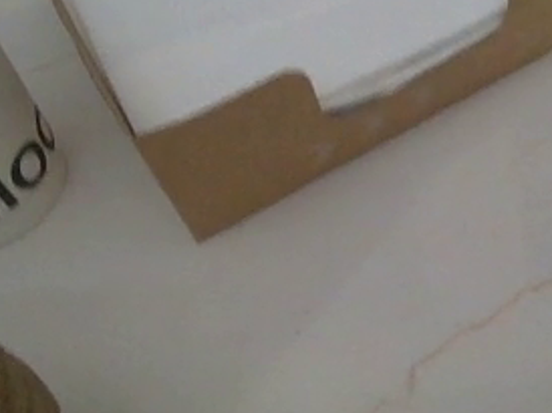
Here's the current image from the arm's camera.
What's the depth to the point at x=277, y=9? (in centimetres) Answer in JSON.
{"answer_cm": 30.8}
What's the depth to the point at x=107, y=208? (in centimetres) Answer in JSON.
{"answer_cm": 33.3}
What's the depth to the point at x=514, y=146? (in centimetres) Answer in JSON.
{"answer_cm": 28.9}
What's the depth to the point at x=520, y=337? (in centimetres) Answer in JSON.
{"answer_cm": 24.0}
